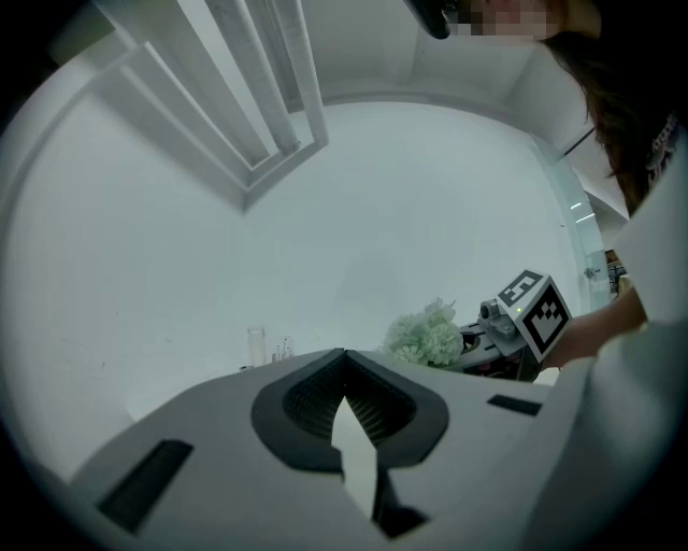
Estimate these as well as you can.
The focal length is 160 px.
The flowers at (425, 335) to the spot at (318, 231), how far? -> Approx. 68.5 centimetres
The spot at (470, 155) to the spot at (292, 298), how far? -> Approx. 137.1 centimetres
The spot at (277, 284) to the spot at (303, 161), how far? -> Approx. 72.2 centimetres
